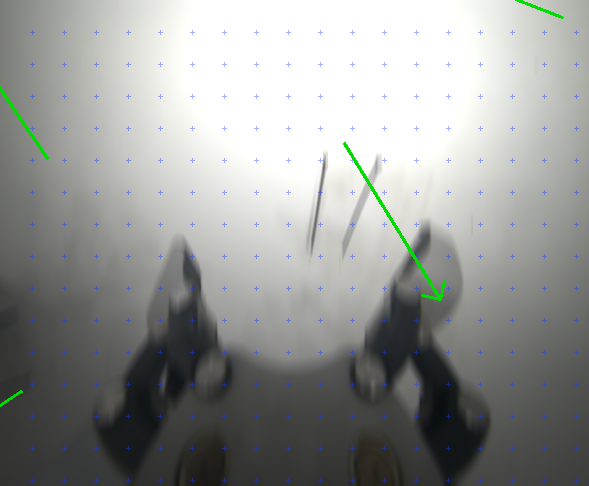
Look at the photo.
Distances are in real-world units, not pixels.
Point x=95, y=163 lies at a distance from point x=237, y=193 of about 0.21 m.
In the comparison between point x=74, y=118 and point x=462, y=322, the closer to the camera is point x=462, y=322.
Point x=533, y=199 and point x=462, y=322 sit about 0.13 m from each other.
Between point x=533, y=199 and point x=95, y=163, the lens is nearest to point x=533, y=199.
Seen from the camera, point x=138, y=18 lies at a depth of 0.23 m.
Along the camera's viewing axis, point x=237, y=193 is 0.24 m out.
